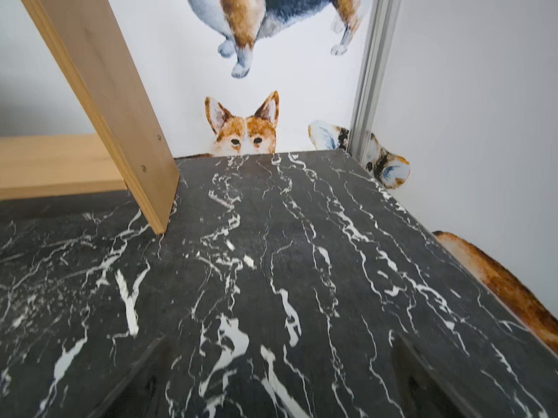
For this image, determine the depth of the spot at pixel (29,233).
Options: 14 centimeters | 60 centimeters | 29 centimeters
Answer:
29 centimeters
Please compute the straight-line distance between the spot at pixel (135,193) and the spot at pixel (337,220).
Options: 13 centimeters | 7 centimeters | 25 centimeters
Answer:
25 centimeters
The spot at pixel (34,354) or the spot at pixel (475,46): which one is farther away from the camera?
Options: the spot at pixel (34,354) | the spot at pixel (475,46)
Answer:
the spot at pixel (475,46)
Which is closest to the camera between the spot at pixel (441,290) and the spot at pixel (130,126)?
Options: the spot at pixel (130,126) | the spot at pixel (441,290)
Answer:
the spot at pixel (441,290)
